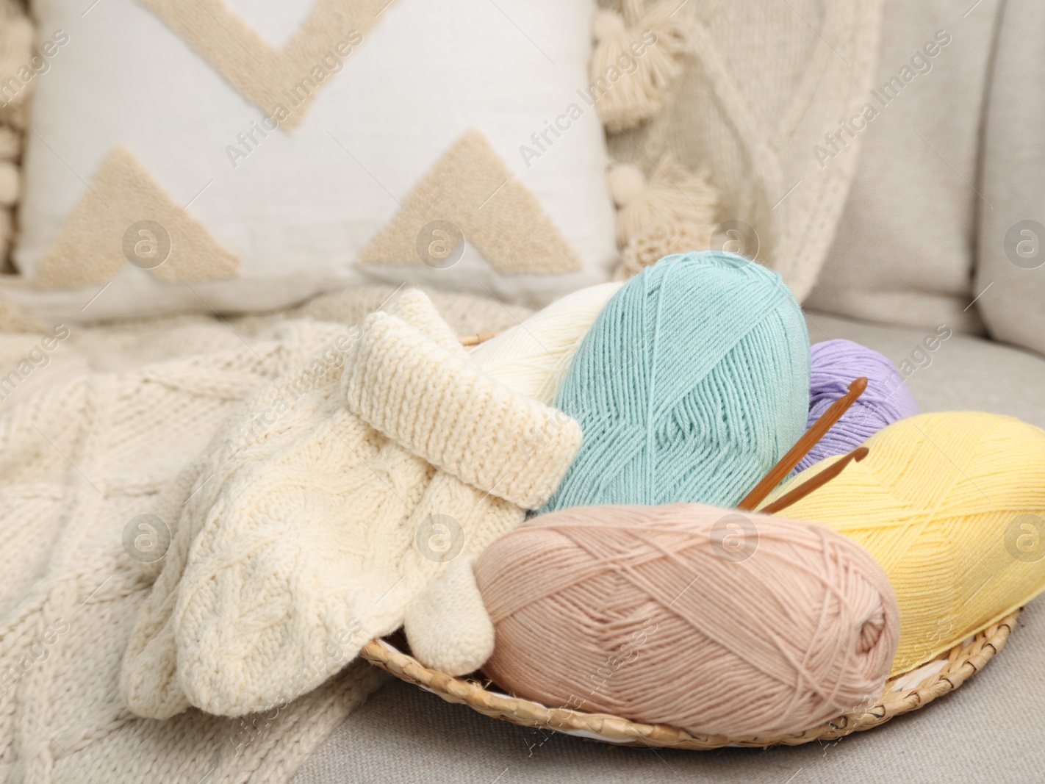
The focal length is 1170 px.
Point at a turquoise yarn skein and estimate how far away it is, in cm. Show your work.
Position in the image: (687, 386)
Opposite edges: (552, 511), (779, 275)
Size in the image = sqrt((779 - 552)^2 + (511 - 275)^2) = 327 px
Actual size: about 13.2 cm
Distance = focal length * actual size / size in the image = 1170 * 13.2 / 327 = 47.2 cm
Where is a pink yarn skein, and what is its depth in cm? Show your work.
Position in the image: (689, 616)
Opposite edges: (485, 599), (897, 637)
Size in the image = sqrt((897 - 485)^2 + (637 - 599)^2) = 414 px
Actual size: about 13.9 cm
Distance = focal length * actual size / size in the image = 1170 * 13.9 / 414 = 39.3 cm
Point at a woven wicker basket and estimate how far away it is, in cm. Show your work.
Position in the image: (680, 737)
Opposite edges: (364, 657), (999, 648)
Size in the image = sqrt((999 - 364)^2 + (657 - 648)^2) = 635 px
Actual size: about 22.1 cm
Distance = focal length * actual size / size in the image = 1170 * 22.1 / 635 = 40.7 cm
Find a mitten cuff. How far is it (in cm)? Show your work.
Position in the image: (458, 413)
Opposite edges: (354, 352), (561, 476)
Size in the image = sqrt((561 - 354)^2 + (476 - 352)^2) = 241 px
Actual size: about 9.4 cm
Distance = focal length * actual size / size in the image = 1170 * 9.4 / 241 = 45.6 cm
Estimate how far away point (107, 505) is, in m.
0.53
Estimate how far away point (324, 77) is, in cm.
62.1
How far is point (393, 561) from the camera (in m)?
0.45
